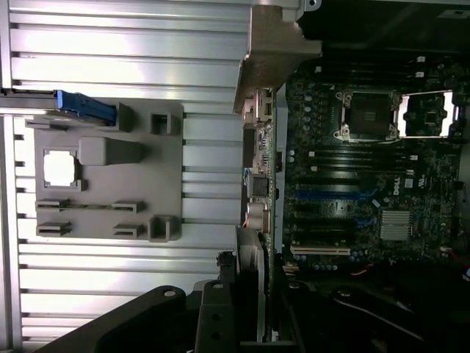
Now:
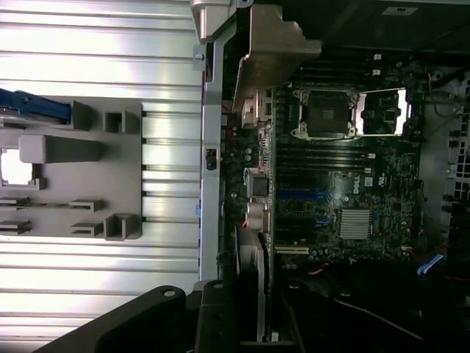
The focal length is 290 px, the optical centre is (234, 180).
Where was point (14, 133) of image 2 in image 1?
[55, 134]
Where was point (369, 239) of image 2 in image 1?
[409, 240]
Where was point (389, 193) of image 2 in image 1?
[429, 194]
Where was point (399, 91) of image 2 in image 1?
[446, 93]
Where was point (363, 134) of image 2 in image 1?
[406, 136]
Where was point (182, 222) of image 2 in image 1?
[222, 223]
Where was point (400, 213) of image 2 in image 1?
[439, 214]
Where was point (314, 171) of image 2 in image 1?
[355, 173]
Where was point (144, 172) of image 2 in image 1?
[184, 173]
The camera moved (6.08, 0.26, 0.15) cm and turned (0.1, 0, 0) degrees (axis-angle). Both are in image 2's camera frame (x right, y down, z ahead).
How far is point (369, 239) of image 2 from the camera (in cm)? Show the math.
Same point in image 1: (409, 240)
Lens distortion: small
Corrected for the turn = (409, 240) rotated by (-0.1, 0, 0) degrees = (409, 241)
Shift in x = 409 - 369 = 40 px
Pixels from centre = 409 - 234 = 175 px
Depth = (focal length * move right - pixels from centre * move ahead) / shift = (290 * 6.08 - 175 * 0.15) / 40 = (1763.2 - 26.25) / 40 = 1736.95 / 40 = 43.4 cm
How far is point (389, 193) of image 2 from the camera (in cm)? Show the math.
Same point in image 1: (429, 194)
Lens distortion: small
Corrected for the turn = (429, 194) rotated by (-0.1, 0, 0) degrees = (429, 195)
Shift in x = 429 - 389 = 40 px
Pixels from centre = 429 - 234 = 195 px
Depth = (focal length * move right - pixels from centre * move ahead) / shift = (290 * 6.08 - 195 * 0.15) / 40 = (1763.2 - 29.25) / 40 = 1733.95 / 40 = 43.3 cm
